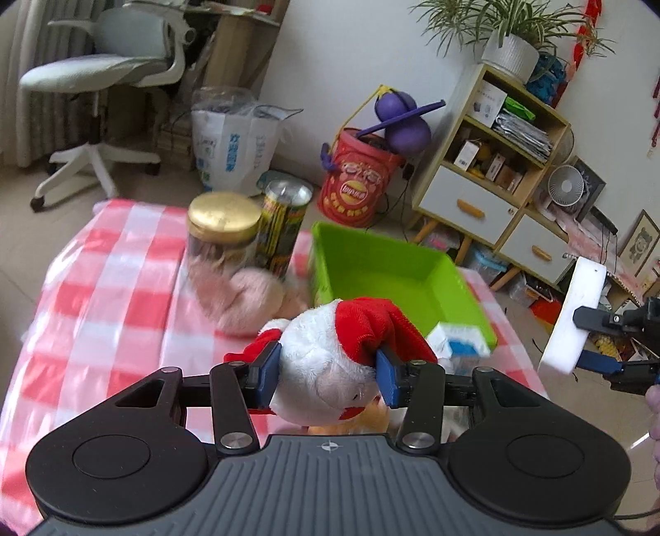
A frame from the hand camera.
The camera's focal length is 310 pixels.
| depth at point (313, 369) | 12.7 centimeters |
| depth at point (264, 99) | 122.0 centimeters |
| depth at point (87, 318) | 27.3 centimeters |
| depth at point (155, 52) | 71.0 centimeters |
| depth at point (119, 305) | 30.4 centimeters |
